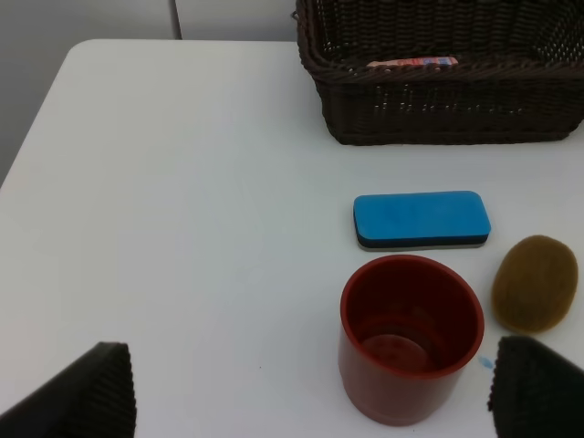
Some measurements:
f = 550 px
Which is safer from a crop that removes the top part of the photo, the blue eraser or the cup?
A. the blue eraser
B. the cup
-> B
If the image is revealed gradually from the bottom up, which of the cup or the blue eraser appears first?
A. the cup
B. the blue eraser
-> A
